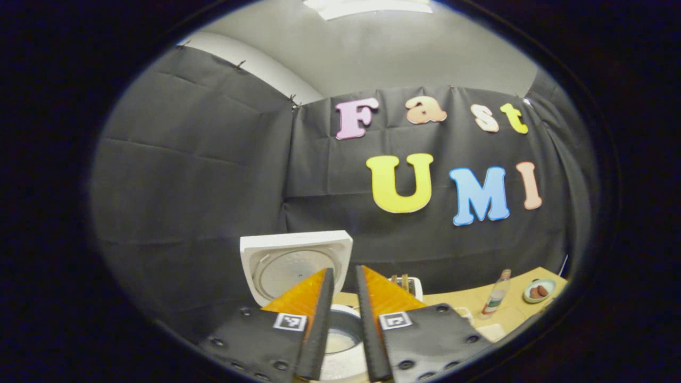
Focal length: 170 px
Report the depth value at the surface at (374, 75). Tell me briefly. Its depth is about 2.0 m.
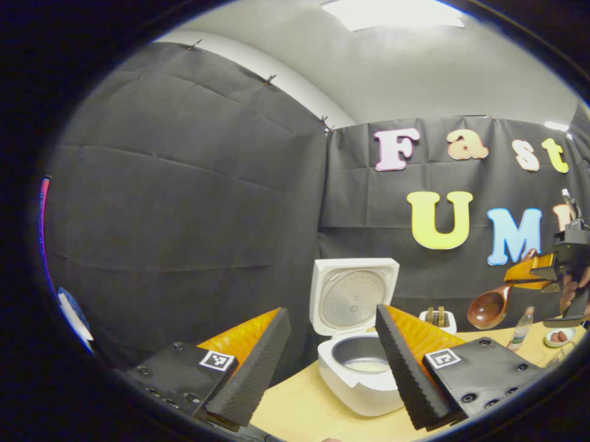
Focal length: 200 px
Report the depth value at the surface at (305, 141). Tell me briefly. Its depth is about 1.2 m.
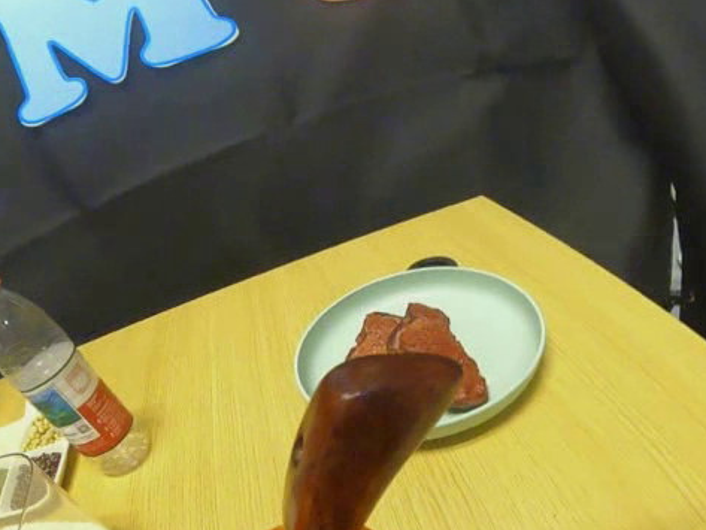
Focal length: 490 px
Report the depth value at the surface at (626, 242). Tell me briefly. Its depth is about 0.7 m.
